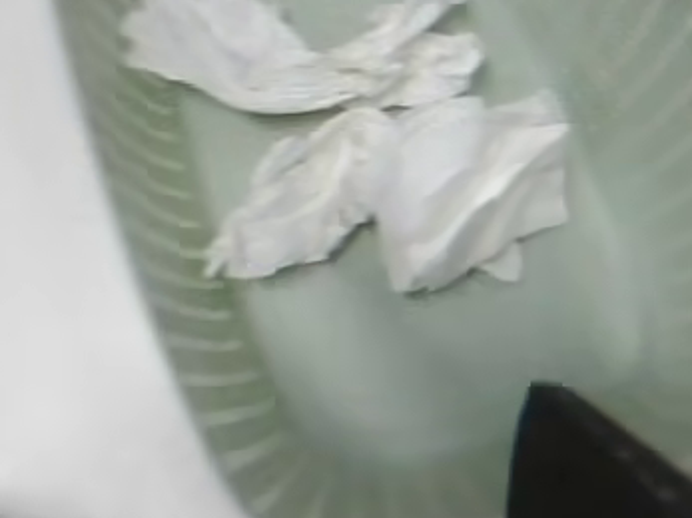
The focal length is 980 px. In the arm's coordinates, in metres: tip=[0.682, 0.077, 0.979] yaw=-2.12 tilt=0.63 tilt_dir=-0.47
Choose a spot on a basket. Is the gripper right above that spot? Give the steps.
Basket: at (691, 248)
Spot straight below the gripper: (256, 465)
Error right in the image: about 0.125 m
Error up in the image: about 0.062 m
Image right, in the arm's axes = (cos(yaw), sin(yaw)) = (cos(-2.12), sin(-2.12)) = (-0.522, -0.853)
Image up, in the arm's axes = (-sin(yaw), cos(yaw)) = (0.853, -0.522)
Move = error right * image right + error up * image up = 0.125 * (-0.522, -0.853) + 0.062 * (0.853, -0.522) = (-0.012, -0.139) m
Goal = tip + move = (0.682, 0.077) + (-0.012, -0.139) = (0.670, -0.062) m
Length of the move = sqrt((-0.012)^2 + (-0.139)^2) = 0.140 m
Lined up (within 0.02 m)? 0.140 >= 0.02, so no
